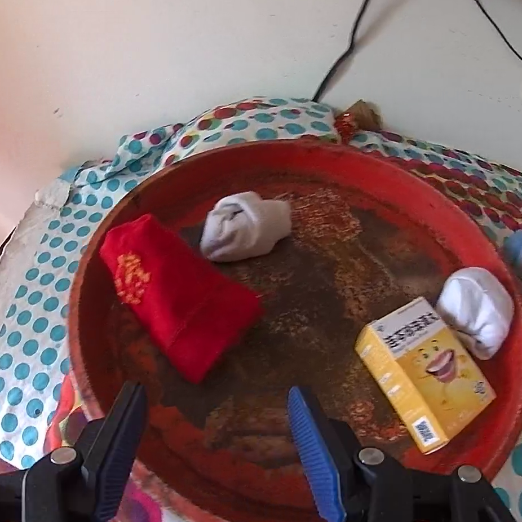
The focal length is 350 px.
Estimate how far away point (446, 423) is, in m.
0.148
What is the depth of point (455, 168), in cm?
34.6
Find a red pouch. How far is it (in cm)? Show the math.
Position in the image: (183, 296)
Endpoints: (109, 231), (232, 346)
Span in pixels = √((232 - 109)² + (346 - 231)²) = 168 px
Physical span ≈ 10.0 cm
Distance = focal length × physical span / span in pixels = 350 × 10.0 / 168 = 20.8 cm
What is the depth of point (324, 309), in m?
0.233
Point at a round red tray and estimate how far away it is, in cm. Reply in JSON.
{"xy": [499, 268], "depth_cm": 20.6}
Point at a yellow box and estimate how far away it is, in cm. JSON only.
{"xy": [425, 375], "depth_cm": 16.7}
